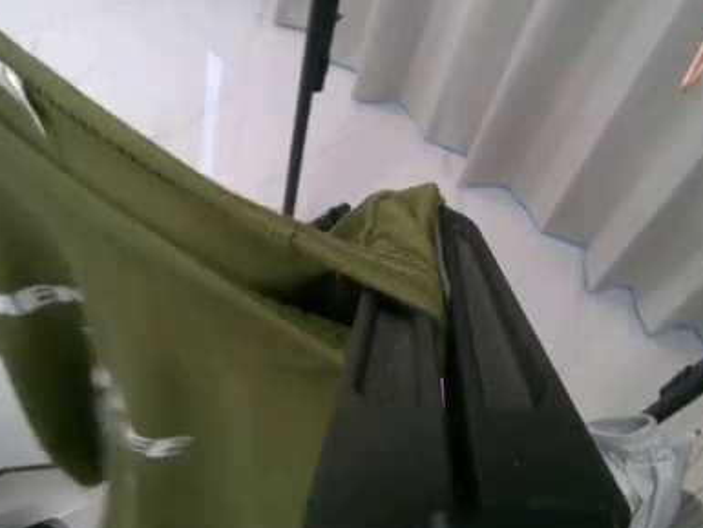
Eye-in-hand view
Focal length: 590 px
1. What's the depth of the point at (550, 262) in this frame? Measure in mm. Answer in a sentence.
In this image, the depth of the point at (550, 262) is roughly 1471 millimetres.
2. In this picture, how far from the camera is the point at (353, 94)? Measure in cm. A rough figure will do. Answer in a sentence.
The point at (353, 94) has a depth from the camera of 169 centimetres.
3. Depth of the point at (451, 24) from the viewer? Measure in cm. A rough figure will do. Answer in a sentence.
In this image, the depth of the point at (451, 24) is roughly 143 centimetres.
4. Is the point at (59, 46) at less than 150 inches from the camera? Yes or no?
Yes.
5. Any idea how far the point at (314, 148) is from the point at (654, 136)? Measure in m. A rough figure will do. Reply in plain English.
Straight-line distance, the point at (314, 148) to the point at (654, 136): 0.81 metres.
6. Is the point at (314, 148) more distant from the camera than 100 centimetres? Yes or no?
Yes.
